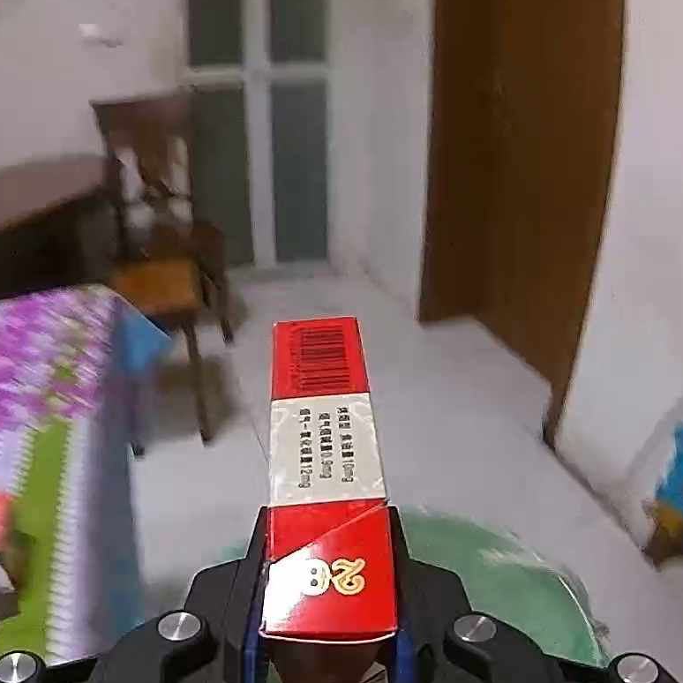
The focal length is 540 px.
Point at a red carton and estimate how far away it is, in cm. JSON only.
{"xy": [330, 590], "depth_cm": 9.1}
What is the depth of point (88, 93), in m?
1.819
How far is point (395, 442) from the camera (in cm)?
157.2
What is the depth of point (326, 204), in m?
2.498
